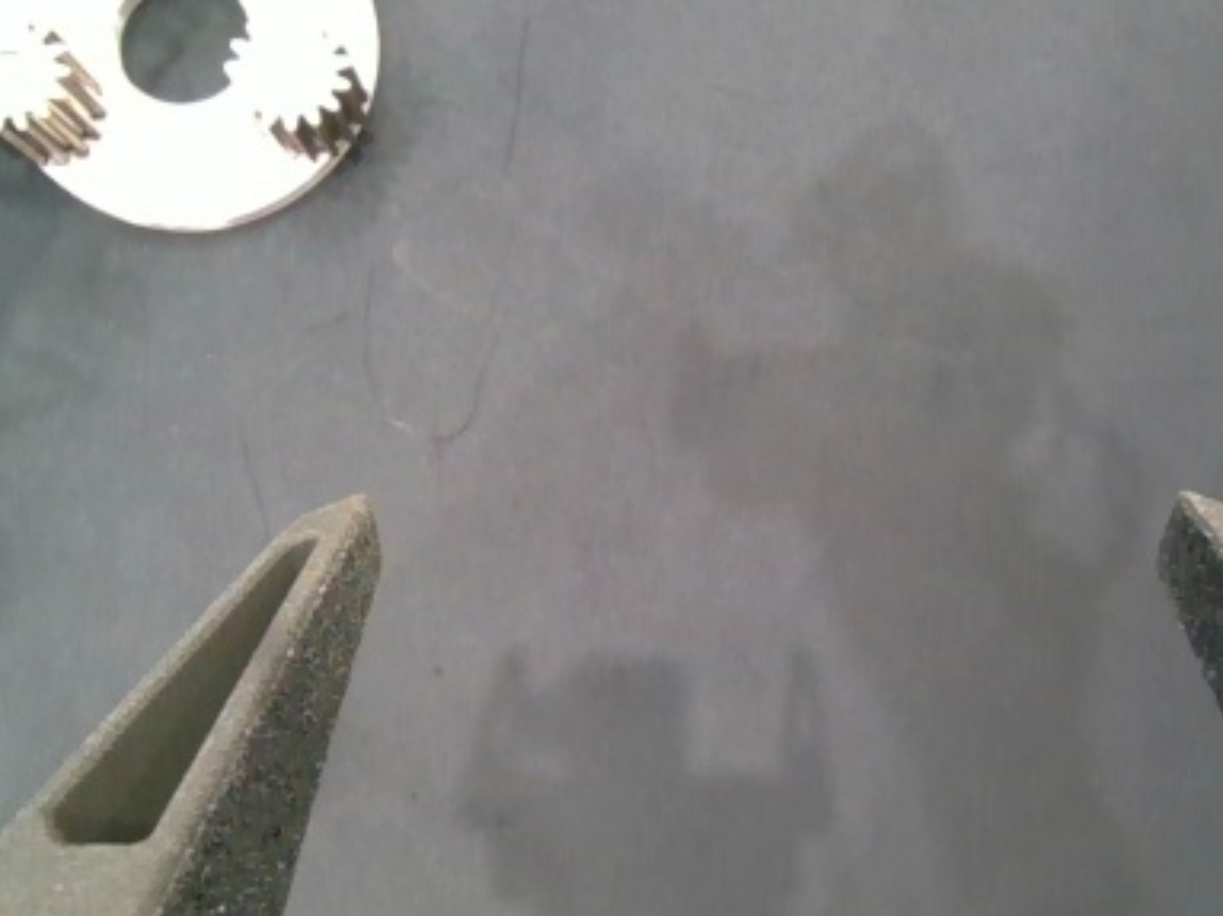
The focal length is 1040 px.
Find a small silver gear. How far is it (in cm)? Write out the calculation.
Location: (295, 78)
Opposite edges: (256, 111), (347, 58)
Span in the image = sqrt((347 - 256)^2 + (111 - 58)^2) = 105 px
Physical span: about 3.6 cm
Distance from the camera = focal length * physical span / span in the image = 1040 * 3.6 / 105 = 35.7 cm
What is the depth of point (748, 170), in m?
0.393
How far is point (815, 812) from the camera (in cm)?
38.3
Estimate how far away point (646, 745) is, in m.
0.381
